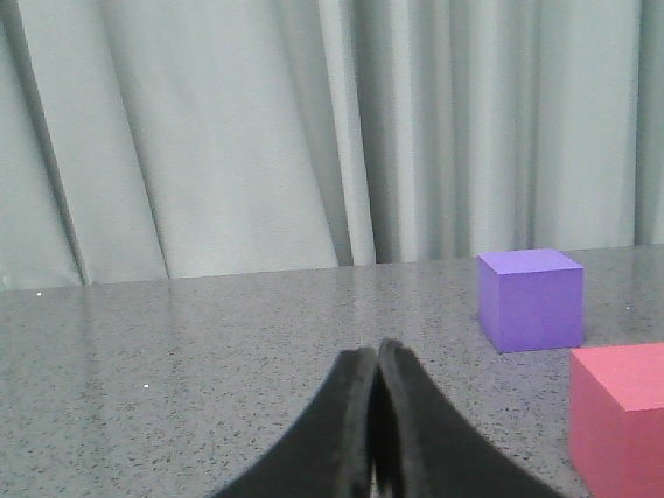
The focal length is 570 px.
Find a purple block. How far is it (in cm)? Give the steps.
Pixel: (530, 296)
Edges: (478, 301), (581, 299)
Size in pixels = sqrt((581 - 478)**2 + (301 - 299)**2) = 103 px
Real size ~ 7.8 cm
Depth = focal length * real size / size in pixels = 570 * 7.8 / 103 = 43.2 cm
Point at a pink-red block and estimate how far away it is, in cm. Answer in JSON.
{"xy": [657, 408], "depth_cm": 22.1}
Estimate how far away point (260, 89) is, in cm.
62.2
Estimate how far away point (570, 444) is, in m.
0.290
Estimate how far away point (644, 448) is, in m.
0.225
